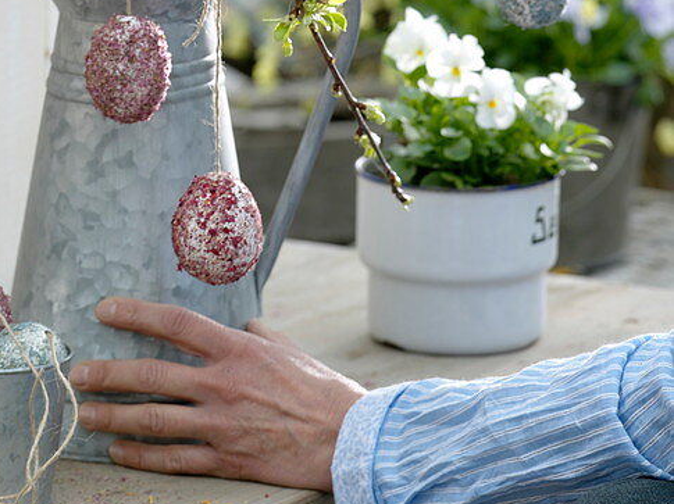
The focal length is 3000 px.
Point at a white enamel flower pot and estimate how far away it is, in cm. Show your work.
Pixel: (456, 264)
Endpoints: (359, 254), (549, 270)
Apparent size = √((549 - 359)² + (270 - 254)²) = 191 px
Actual size ≈ 11.5 cm
Distance = focal length · actual size / apparent size = 3000 · 11.5 / 191 = 180.6 cm
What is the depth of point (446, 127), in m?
1.87
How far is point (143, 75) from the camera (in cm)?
144.6
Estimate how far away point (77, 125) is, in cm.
162.8
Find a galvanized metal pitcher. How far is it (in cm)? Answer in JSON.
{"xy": [135, 163], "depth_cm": 161.9}
